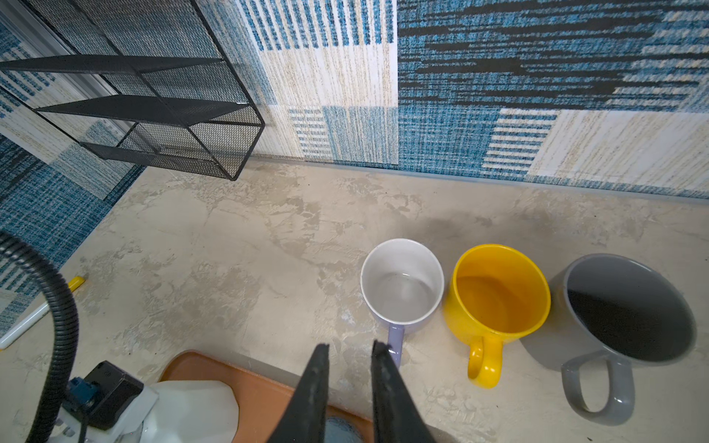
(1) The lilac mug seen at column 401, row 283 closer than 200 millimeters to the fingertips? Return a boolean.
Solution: false
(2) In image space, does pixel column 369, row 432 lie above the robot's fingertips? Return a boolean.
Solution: false
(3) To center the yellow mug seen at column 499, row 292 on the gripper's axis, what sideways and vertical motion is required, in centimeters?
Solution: 18.3 centimeters right, 12.3 centimeters down
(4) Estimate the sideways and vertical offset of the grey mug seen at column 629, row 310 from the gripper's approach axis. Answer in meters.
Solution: 0.256 meters right, 0.084 meters down
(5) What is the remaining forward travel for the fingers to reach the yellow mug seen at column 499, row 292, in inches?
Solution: ~6.6 inches
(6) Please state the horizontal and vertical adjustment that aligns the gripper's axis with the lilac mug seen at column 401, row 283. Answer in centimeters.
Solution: 7.3 centimeters right, 14.2 centimeters down
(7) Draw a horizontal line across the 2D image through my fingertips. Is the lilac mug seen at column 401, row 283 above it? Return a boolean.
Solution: true
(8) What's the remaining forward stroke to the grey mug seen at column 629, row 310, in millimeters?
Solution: ~103 millimeters
